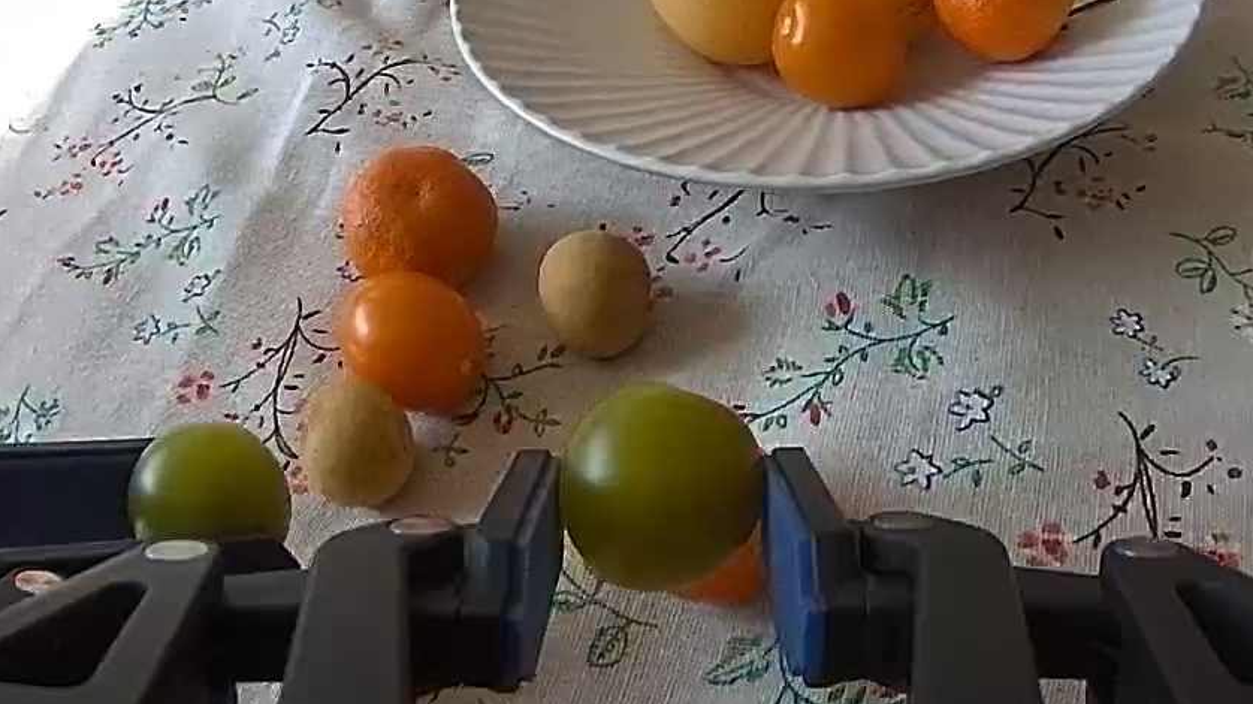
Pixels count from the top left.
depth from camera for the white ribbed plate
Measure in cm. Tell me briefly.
The depth of the white ribbed plate is 30.1 centimeters.
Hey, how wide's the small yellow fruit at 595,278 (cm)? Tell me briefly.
The width of the small yellow fruit at 595,278 is 2.4 centimeters.
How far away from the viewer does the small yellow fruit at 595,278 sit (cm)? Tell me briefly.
The small yellow fruit at 595,278 appears at a camera distance of 24.1 centimeters.
